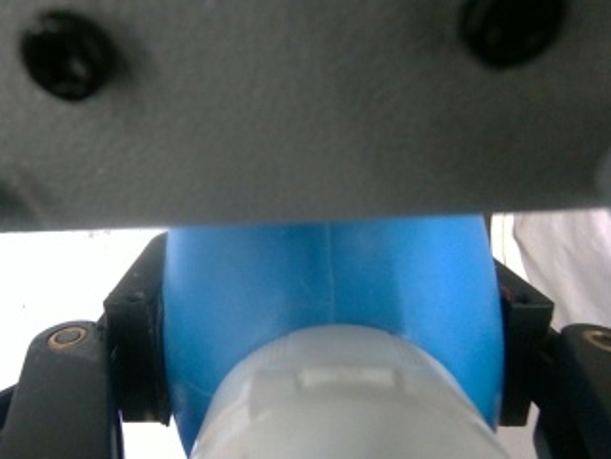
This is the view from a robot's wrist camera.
Query: Camera-to-bottle @ column 331, row 308 range?
Result: Around 7.0 centimetres.
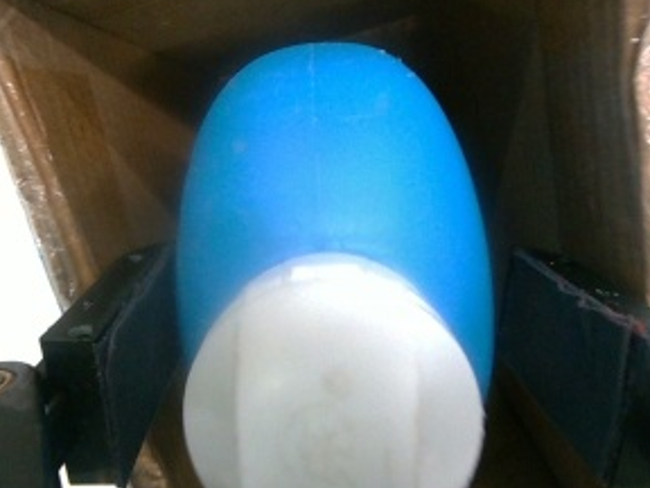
Query: Camera-to-surface at column 615, row 14 range?
Result: Around 7.5 centimetres.
